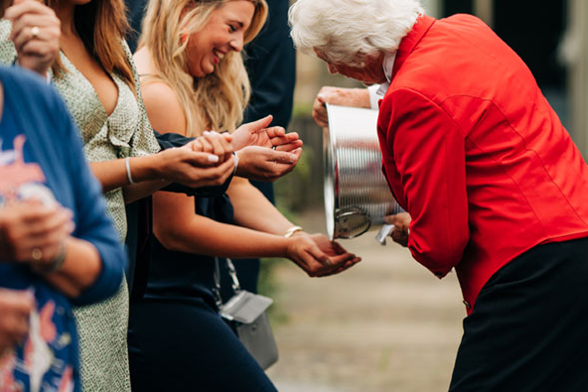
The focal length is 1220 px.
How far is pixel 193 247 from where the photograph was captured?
11.4 feet

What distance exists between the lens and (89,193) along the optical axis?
2231 millimetres

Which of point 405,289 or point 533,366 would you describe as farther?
point 405,289

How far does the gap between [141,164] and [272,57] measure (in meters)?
1.76

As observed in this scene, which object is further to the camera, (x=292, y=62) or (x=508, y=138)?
(x=292, y=62)

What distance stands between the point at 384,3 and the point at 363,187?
52cm

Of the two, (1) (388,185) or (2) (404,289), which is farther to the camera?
(2) (404,289)

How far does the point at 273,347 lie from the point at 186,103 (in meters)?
0.89

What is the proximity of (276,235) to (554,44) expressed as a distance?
10408 mm

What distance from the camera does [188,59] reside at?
359cm

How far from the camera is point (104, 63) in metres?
3.00

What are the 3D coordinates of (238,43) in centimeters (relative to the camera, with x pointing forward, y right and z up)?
(363, -16, 46)

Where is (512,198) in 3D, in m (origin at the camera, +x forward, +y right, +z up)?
(3.11, 0.56, -0.01)

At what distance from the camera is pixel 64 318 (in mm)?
2183

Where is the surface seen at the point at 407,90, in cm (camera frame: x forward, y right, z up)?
(307, 29, 26)

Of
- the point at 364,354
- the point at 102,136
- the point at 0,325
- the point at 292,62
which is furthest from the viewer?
the point at 364,354

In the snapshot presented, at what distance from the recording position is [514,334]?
3.14 m

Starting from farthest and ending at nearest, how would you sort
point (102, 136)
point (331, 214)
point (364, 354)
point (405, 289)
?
1. point (405, 289)
2. point (364, 354)
3. point (331, 214)
4. point (102, 136)

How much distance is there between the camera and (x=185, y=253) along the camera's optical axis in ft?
11.4

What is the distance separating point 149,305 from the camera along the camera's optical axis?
135 inches

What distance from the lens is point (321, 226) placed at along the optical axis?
10.3m

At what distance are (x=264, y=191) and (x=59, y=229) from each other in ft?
8.27

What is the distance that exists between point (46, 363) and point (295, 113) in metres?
8.60
